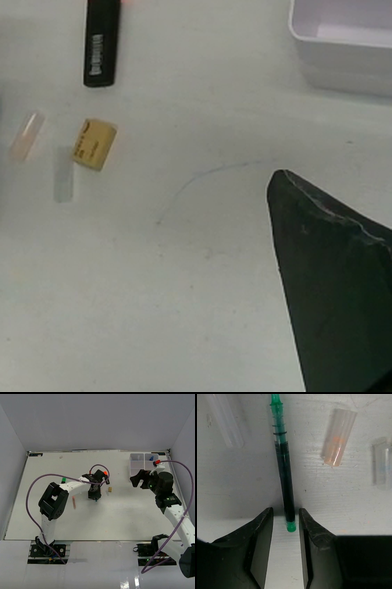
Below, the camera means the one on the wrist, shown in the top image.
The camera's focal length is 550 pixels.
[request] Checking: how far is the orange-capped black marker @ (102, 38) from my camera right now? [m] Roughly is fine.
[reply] The depth is 0.42 m.
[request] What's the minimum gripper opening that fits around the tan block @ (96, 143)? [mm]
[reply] That'd be about 25 mm.
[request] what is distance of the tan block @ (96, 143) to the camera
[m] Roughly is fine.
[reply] It's roughly 0.39 m from the lens.
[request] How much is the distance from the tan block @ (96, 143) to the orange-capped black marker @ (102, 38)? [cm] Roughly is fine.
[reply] Somewhere around 8 cm.
